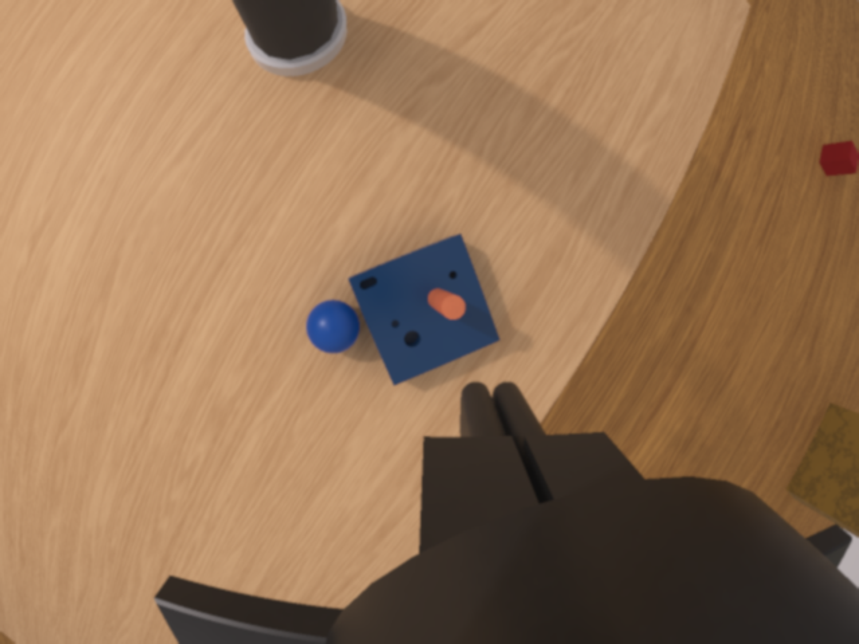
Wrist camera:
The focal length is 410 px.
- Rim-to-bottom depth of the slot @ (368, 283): 1.4 centimetres
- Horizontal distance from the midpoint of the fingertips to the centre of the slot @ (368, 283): 4.7 centimetres
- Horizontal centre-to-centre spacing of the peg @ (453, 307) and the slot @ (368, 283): 5.5 centimetres
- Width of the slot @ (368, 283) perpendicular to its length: 0.7 centimetres
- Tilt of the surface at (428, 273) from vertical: 90 deg
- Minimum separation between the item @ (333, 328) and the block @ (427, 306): 0.5 centimetres
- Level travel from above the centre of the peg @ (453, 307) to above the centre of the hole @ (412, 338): 3.7 centimetres
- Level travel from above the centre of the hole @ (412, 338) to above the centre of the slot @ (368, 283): 5.5 centimetres
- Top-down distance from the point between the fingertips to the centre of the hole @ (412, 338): 1.4 centimetres
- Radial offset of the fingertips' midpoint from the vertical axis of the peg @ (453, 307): 2.4 centimetres
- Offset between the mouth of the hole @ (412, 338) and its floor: 1.6 centimetres
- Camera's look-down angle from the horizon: 77 deg
